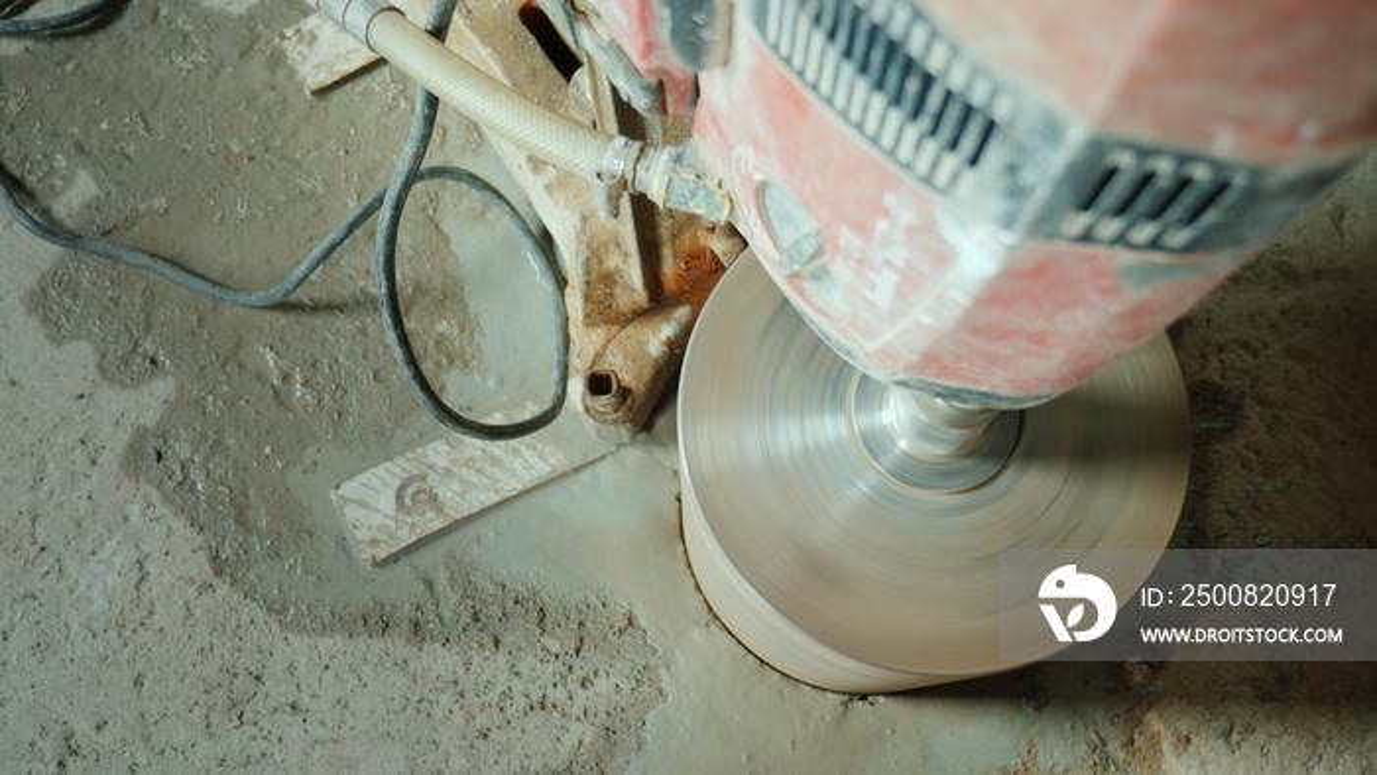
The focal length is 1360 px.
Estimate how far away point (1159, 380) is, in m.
0.919
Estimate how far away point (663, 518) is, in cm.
109.7
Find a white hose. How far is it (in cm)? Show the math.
Location: (486, 97)
Endpoints: (368, 24), (600, 168)
Size in pixels = √((600 − 368)² + (168 − 24)²) = 273 px
True size ≈ 14.9 cm
Distance = focal length × true size / size in pixels = 1360 × 14.9 / 273 = 74.2 cm
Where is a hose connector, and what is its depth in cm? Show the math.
Location: (681, 181)
Endpoints: (638, 160), (730, 207)
Size in pixels = √((730 − 638)² + (207 − 160)²) = 103 px
True size ≈ 5.0 cm
Distance = focal length × true size / size in pixels = 1360 × 5.0 / 103 = 66.0 cm
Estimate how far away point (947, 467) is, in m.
0.875
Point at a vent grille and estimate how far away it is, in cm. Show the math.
Location: (1151, 199)
Endpoints: (1063, 217), (1248, 181)
Size in pixels = √((1248 − 1063)² + (217 − 181)²) = 188 px
True size ≈ 6.5 cm
Distance = focal length × true size / size in pixels = 1360 × 6.5 / 188 = 47.0 cm
